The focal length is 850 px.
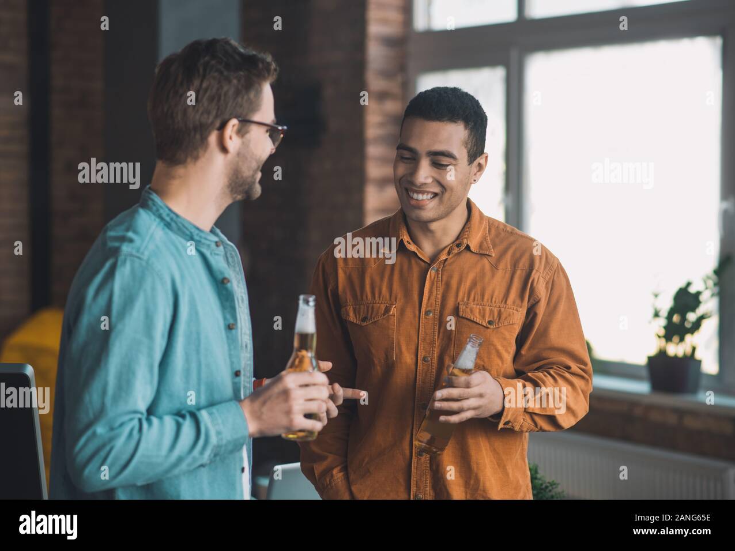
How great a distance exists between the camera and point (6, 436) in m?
1.23

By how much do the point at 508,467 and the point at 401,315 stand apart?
364mm

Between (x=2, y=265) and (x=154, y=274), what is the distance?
445cm

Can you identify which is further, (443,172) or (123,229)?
(443,172)

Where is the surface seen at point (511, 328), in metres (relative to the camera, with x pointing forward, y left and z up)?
(1.68, -0.28, -0.11)

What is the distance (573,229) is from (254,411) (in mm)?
3005

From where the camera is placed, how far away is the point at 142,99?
13.7ft

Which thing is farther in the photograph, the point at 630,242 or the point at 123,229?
the point at 630,242

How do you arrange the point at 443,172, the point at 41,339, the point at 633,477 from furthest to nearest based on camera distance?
the point at 41,339
the point at 633,477
the point at 443,172

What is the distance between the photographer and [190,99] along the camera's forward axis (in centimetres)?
129

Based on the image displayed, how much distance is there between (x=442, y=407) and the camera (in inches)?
58.6

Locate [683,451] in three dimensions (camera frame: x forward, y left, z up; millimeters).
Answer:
(3510, -1299, -722)

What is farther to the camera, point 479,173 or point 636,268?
point 636,268

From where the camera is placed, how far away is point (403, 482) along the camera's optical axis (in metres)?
1.67

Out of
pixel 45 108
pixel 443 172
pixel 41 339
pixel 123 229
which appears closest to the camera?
pixel 123 229

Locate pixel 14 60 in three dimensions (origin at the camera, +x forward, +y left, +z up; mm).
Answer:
(5173, 2143, 1308)

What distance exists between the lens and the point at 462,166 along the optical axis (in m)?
1.72

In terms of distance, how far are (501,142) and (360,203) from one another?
77 cm

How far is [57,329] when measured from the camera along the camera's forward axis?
14.8ft

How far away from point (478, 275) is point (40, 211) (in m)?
4.25

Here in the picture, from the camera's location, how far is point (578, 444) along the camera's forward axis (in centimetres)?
375

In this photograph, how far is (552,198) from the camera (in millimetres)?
4085

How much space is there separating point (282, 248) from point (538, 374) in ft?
10.8
